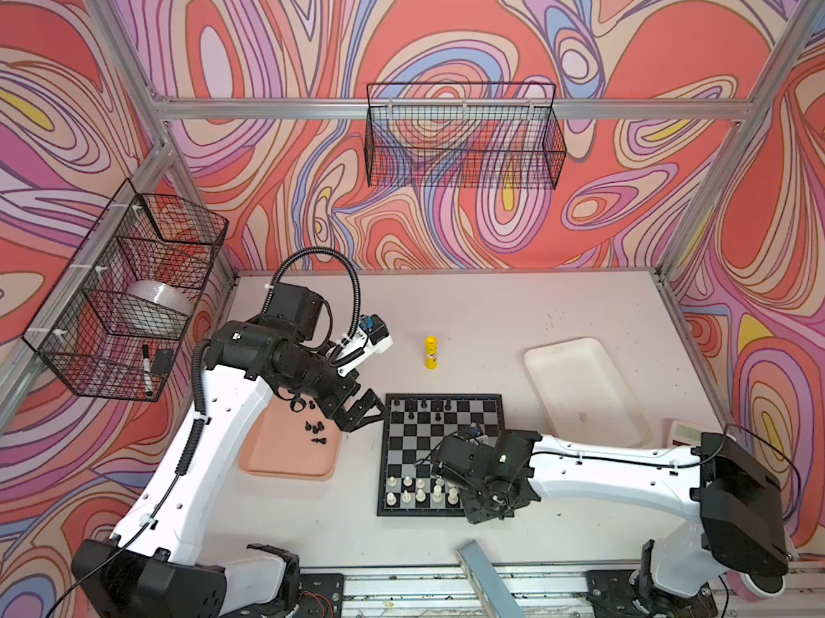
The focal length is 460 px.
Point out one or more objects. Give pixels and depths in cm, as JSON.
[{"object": "silver tape roll", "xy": [161, 294], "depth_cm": 74.8}]
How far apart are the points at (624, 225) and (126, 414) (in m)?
1.20
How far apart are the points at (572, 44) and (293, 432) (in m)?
0.94
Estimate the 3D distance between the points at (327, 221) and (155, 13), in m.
0.51
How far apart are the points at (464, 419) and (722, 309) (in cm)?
64.6
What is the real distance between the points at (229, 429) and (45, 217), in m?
0.50
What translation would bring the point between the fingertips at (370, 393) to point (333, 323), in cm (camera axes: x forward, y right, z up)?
-10.1, -3.7, 11.3
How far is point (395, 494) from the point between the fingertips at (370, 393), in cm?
22.9
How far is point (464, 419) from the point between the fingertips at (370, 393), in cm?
29.4
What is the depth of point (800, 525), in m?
0.84
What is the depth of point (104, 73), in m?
0.80
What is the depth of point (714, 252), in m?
1.08
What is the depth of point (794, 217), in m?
0.84
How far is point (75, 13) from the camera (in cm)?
74.0
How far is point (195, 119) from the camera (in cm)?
94.5
